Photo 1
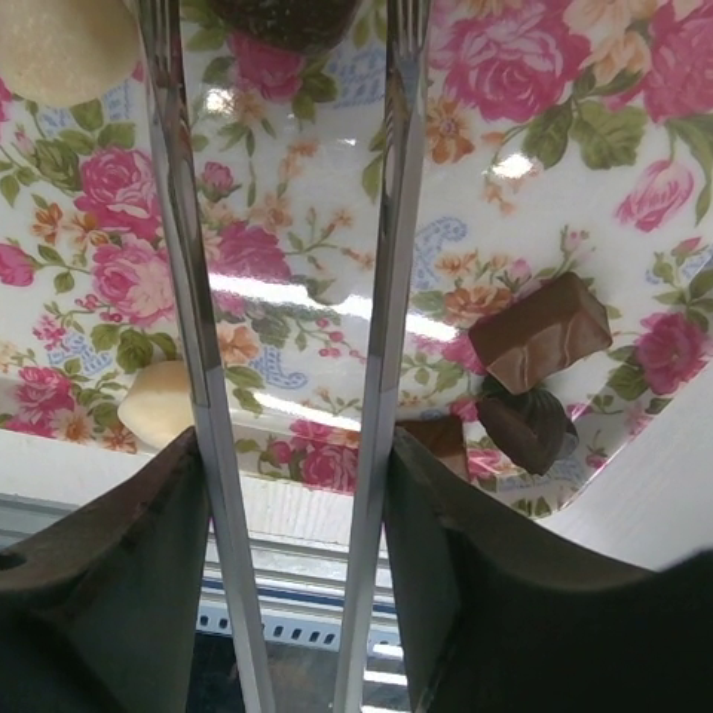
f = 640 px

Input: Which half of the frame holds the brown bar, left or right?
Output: right
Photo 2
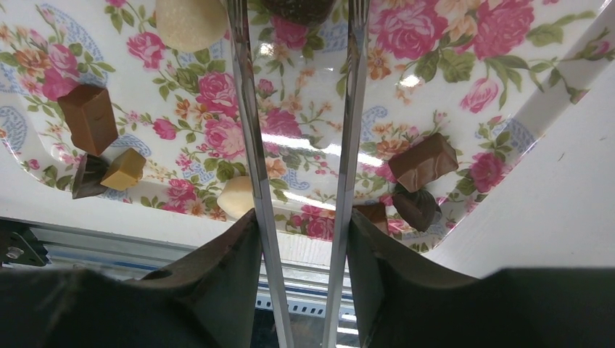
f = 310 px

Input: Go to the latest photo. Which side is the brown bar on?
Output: right
